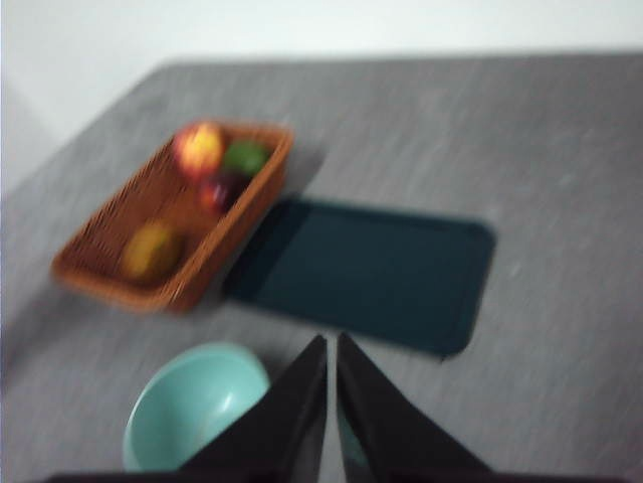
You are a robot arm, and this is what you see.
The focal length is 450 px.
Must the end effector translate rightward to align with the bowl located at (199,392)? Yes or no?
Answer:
no
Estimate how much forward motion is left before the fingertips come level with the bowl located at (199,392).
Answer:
22.2 centimetres
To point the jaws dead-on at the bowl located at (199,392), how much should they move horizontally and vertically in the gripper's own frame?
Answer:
left by 11.5 centimetres, down by 19.9 centimetres
